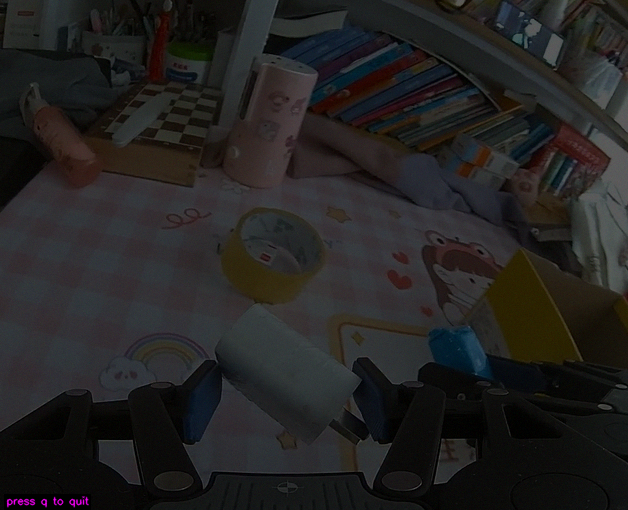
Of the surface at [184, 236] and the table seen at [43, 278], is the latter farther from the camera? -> nope
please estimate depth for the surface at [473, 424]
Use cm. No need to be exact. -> approximately 9 cm
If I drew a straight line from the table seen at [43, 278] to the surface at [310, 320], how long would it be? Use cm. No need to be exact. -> approximately 24 cm
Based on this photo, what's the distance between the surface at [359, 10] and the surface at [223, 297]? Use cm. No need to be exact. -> approximately 68 cm
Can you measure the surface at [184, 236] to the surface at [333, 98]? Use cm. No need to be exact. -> approximately 43 cm
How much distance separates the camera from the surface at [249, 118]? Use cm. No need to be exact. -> approximately 43 cm
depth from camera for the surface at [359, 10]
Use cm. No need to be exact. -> approximately 69 cm
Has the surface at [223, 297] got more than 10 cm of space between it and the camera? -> yep
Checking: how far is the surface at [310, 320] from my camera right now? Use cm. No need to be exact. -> approximately 34 cm
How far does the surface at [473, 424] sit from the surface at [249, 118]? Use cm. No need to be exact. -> approximately 42 cm
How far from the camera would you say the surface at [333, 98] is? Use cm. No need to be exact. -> approximately 66 cm
